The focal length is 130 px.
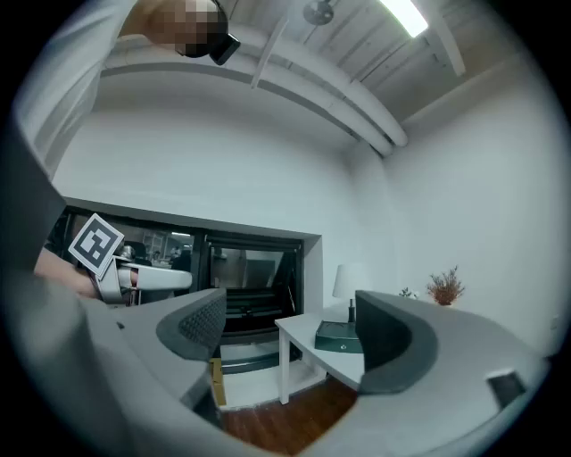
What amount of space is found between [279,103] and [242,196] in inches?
42.70

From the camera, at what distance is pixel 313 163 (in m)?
1.29

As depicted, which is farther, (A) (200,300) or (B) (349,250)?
(B) (349,250)

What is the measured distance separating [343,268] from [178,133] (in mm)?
1443

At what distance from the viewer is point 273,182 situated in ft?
3.29

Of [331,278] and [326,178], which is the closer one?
[331,278]

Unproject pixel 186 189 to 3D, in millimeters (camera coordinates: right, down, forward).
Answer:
(-616, -219, 695)

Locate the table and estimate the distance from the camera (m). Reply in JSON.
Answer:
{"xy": [307, 336], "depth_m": 0.535}

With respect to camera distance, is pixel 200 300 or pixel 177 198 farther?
pixel 177 198

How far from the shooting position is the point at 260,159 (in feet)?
3.30

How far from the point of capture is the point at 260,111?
1132mm

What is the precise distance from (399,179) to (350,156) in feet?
2.34

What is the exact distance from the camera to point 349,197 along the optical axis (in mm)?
1433

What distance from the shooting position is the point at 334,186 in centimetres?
134.9

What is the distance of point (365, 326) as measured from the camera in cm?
6.4

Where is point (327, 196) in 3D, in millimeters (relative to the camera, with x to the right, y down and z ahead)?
(399, -278, 1256)

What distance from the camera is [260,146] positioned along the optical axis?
3.422 ft

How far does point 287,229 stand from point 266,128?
1013mm
